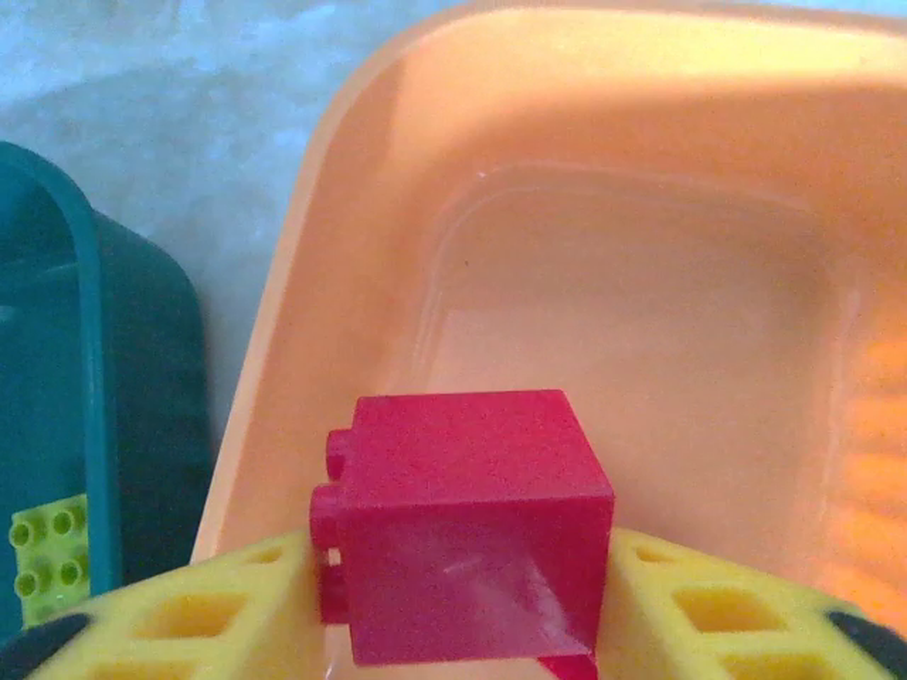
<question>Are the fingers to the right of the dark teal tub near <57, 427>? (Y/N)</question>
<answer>Y</answer>
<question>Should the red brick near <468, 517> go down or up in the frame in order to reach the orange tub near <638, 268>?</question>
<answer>up</answer>
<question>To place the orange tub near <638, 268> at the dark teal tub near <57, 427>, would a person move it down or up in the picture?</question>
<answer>down</answer>
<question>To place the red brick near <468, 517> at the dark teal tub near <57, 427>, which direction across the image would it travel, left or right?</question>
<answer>left</answer>
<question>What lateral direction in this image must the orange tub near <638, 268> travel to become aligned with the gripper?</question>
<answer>left</answer>
